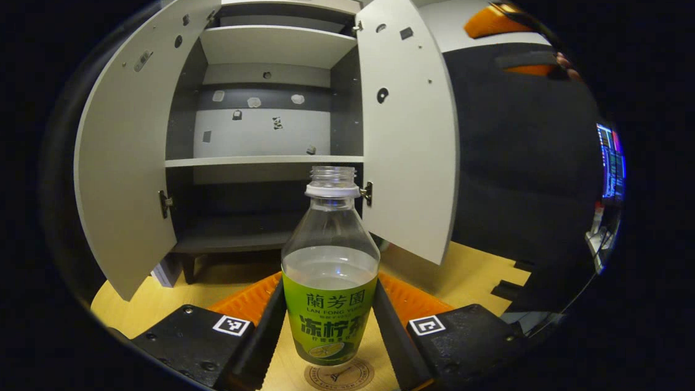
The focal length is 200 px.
* **the bottle @ (330, 271) ↔ the point at (300, 329) distance:** 61 mm
* **the wooden table @ (478, 271) z-depth:** 419 mm
* **estimated 3D distance, the wooden table @ (478, 271) to the cabinet @ (269, 167):** 725 mm
* **the bottle @ (330, 271) distance from viewpoint:** 96 mm
* **range to the cabinet @ (269, 167):** 585 mm
* **camera range to the point at (249, 80):** 511 mm
* **camera-to-point at (405, 163) distance:** 346 mm
